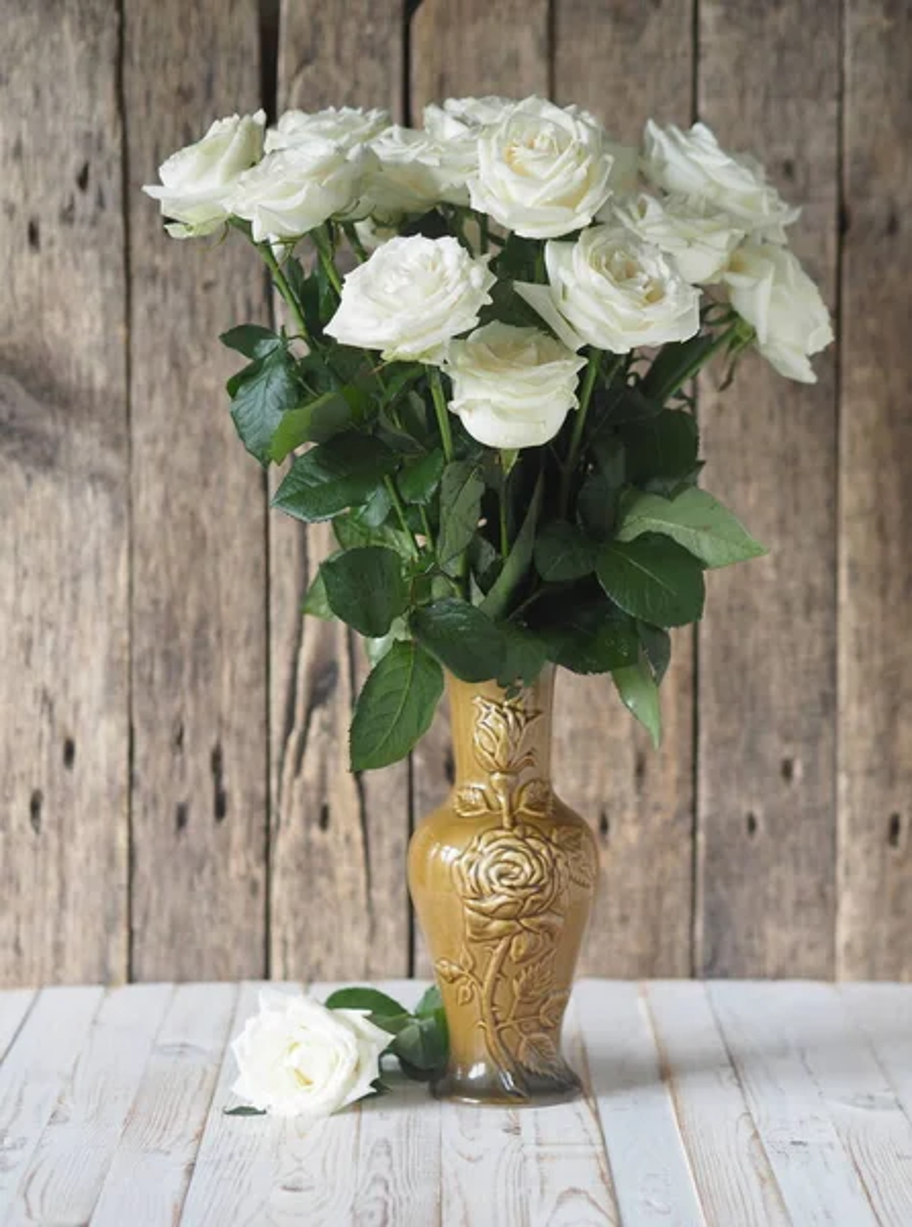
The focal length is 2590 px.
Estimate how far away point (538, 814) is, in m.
1.415
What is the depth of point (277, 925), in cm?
170.4
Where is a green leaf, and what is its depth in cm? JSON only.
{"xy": [692, 526], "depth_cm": 136.4}
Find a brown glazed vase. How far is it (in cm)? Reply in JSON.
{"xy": [504, 898], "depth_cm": 139.2}
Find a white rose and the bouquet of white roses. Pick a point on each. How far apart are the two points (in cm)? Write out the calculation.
White rose: at (616, 291), depth ≈ 130.1 cm
Bouquet of white roses: at (495, 375), depth ≈ 130.2 cm
Difference across the image ≈ 7.4 cm
Depth difference = 130.2 - 130.1 = 0.1 cm
Straight-line distance = sqrt(difference across the image^2 + depth difference^2) = sqrt(7.4^2 + 0.1^2) = 7.4 cm
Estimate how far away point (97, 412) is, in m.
1.671
